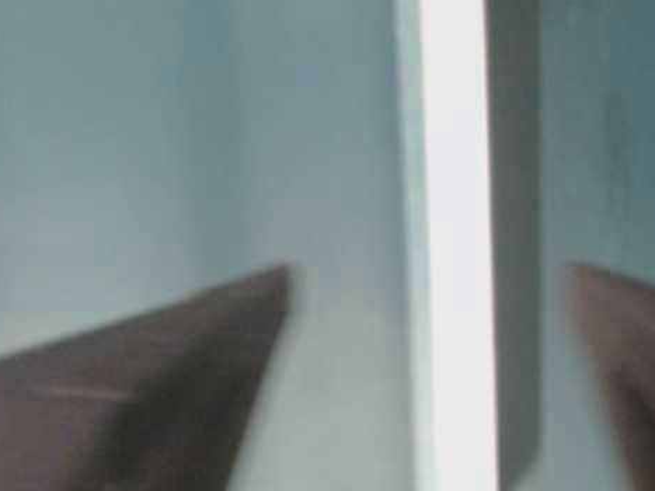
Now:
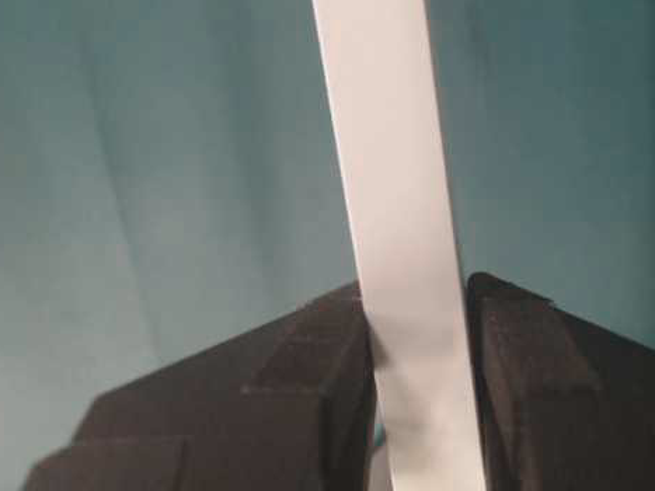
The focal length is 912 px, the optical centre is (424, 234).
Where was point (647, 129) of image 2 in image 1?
out of view
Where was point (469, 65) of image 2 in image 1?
[600, 165]
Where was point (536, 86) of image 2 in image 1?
out of view
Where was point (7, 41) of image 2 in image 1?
out of view
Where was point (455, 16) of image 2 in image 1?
[585, 79]
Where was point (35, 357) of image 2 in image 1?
out of view
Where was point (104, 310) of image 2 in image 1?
out of view
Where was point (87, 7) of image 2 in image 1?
out of view
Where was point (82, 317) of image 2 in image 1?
out of view
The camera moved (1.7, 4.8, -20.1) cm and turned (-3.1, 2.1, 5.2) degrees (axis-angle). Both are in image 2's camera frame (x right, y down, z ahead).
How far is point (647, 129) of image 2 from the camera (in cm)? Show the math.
Match in image 1: out of view, so can't triangulate
Estimated depth ≈ 48.2 cm
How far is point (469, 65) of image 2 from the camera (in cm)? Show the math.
Match in image 1: (600, 165)
Lens distortion: small
Corrected for the turn = (600, 165) rotated by (3.1, -2.1, -5.2) degrees = (557, 102)
Parallax in x = 557 - 469 = 88 px
Pixels from centre = 557 - 424 = 133 px
Depth = (focal length × move right - pixels from centre × move ahead) / parallax = (912 × 1.7 - 133 × (-20.1)) / 88 = (1550.4 - (-2673.3)) / 88 = 4223.7 / 88 = 48.0 cm
